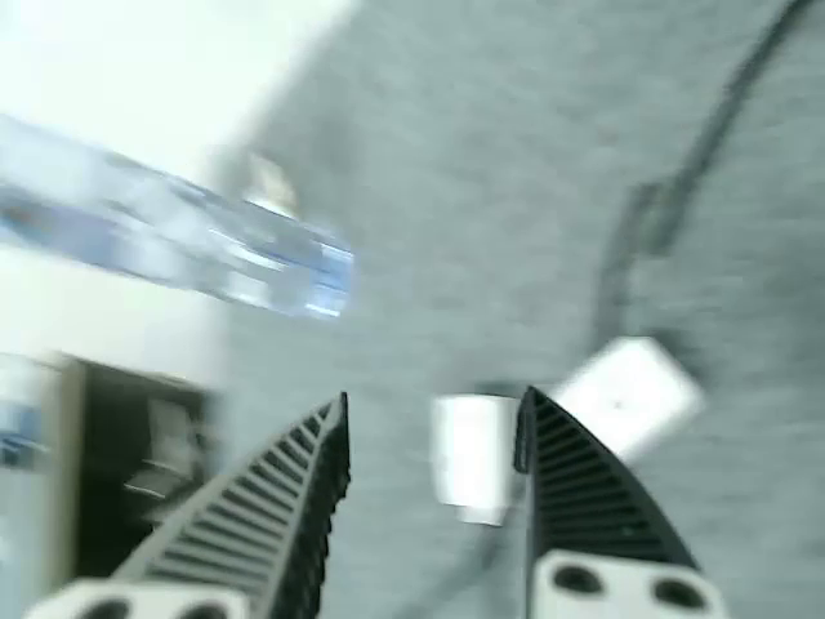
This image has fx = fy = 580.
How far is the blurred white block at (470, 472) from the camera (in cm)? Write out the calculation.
Real size ≈ 6.3 cm
Opposite edges: (468, 522), (475, 394)
Apparent size = √((475 − 468)² + (522 − 394)²) = 128 px
Distance from the camera = focal length × real size ÷ apparent size = 580 × 6.3 ÷ 128 = 28.5 cm
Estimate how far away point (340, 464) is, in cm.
11.9
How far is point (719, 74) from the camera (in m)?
0.218
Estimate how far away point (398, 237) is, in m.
0.340
